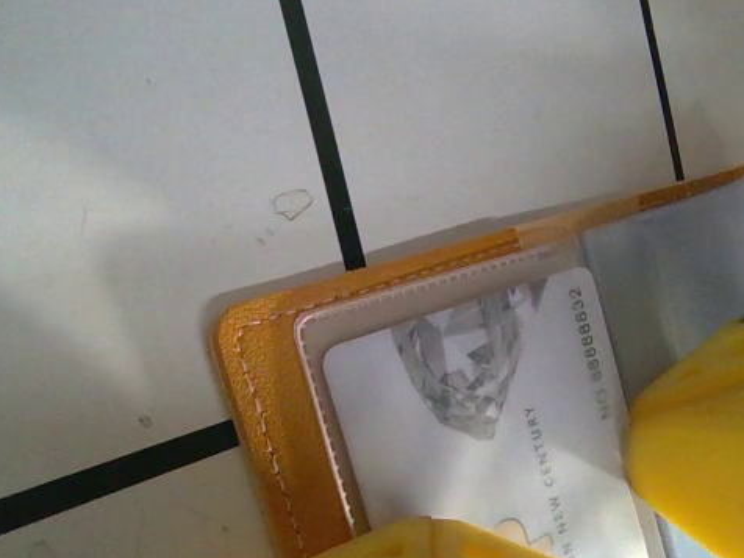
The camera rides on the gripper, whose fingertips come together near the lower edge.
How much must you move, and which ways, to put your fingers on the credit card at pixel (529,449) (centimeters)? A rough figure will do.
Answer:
2 right, 1 up, 2 forward
